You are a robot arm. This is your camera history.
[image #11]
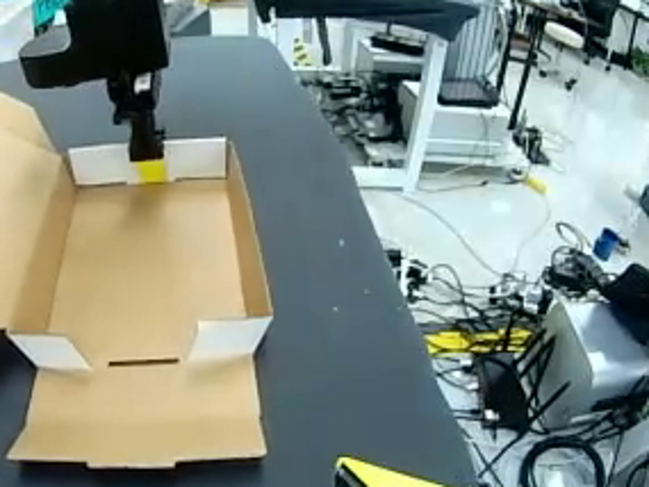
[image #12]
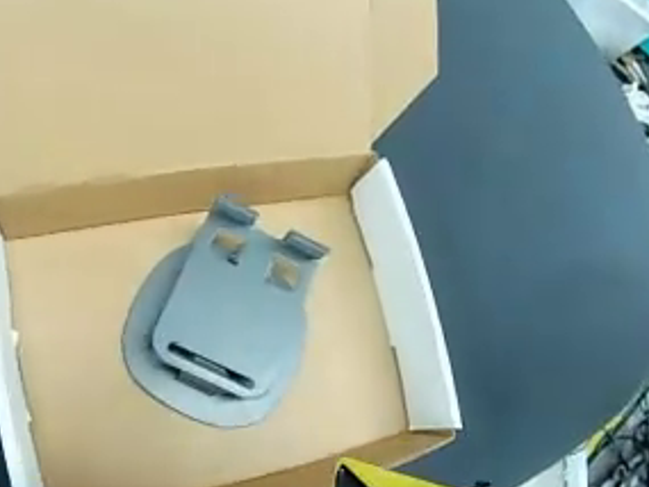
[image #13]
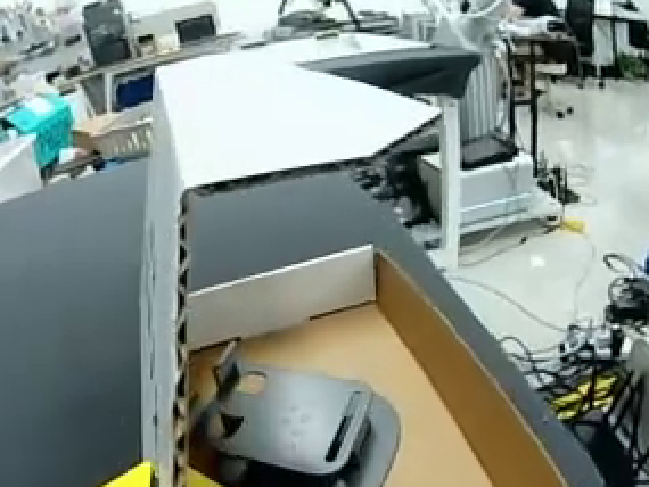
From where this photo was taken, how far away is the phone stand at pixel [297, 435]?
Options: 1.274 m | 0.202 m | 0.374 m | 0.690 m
0.202 m
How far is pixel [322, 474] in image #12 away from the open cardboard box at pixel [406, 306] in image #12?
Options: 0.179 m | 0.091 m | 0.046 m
0.091 m
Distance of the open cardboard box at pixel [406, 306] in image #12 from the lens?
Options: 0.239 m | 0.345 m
0.239 m
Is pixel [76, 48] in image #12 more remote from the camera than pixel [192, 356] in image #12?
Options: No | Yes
No
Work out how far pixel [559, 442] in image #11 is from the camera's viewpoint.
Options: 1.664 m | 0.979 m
0.979 m
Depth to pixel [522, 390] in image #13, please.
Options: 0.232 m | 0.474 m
0.232 m
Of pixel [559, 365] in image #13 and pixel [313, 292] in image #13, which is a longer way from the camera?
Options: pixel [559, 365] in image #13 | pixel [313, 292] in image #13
pixel [559, 365] in image #13
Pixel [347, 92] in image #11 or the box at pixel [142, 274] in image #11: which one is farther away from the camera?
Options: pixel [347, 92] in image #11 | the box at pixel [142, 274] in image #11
pixel [347, 92] in image #11
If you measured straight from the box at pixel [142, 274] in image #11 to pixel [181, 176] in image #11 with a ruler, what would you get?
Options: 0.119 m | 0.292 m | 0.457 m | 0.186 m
0.119 m
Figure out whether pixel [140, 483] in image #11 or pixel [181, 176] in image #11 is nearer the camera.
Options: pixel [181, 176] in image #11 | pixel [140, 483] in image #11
pixel [140, 483] in image #11
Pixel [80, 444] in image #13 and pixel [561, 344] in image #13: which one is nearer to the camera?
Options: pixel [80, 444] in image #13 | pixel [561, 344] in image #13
pixel [80, 444] in image #13
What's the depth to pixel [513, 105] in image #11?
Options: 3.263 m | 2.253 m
2.253 m
